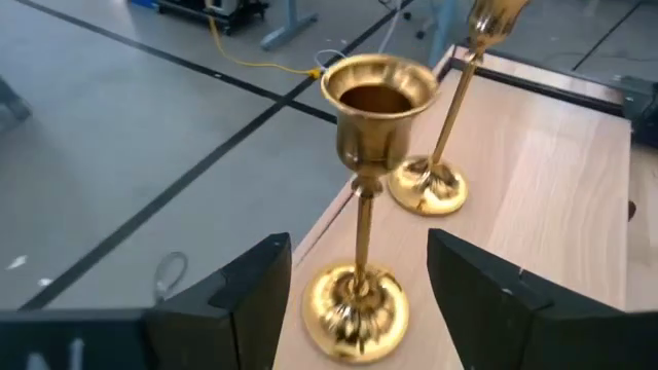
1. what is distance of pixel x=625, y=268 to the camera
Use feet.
approx. 0.8 ft
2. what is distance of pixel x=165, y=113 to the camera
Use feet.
approx. 6.5 ft
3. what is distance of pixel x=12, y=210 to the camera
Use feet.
approx. 4.9 ft
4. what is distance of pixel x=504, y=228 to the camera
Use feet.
approx. 0.8 ft
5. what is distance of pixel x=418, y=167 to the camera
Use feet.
approx. 0.9 ft
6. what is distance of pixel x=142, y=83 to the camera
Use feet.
approx. 7.1 ft
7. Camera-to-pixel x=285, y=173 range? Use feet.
approx. 5.4 ft
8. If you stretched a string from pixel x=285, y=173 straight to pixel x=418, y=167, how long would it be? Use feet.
approx. 4.7 ft
